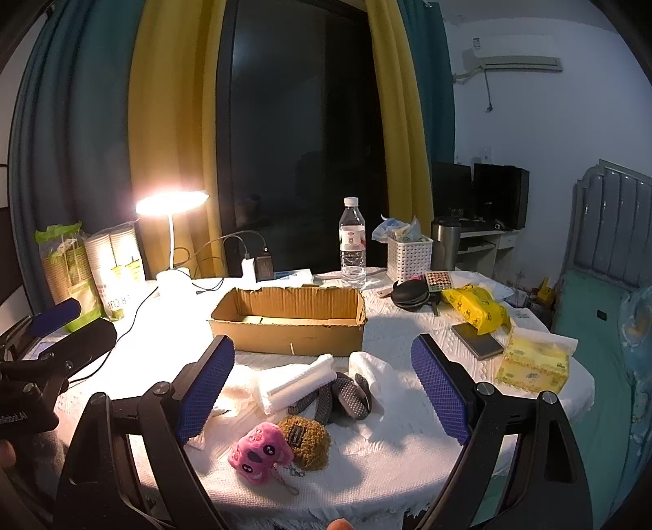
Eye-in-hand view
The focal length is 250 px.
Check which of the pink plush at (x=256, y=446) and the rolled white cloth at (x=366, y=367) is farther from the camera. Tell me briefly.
The rolled white cloth is further away.
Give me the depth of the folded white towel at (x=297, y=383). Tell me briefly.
Roughly 28.1 centimetres.
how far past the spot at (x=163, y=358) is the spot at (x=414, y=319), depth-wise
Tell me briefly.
by 10.9 centimetres
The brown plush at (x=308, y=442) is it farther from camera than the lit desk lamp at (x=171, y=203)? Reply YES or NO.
NO
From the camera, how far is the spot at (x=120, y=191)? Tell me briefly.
57.4 centimetres, roughly.
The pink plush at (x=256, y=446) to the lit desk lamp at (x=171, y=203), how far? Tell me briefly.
Roughly 44.1 centimetres.
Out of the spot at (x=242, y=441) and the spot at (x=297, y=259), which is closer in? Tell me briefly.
Going with the spot at (x=242, y=441).
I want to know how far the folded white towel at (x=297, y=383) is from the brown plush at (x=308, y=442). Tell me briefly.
Roughly 7.9 centimetres in a straight line.
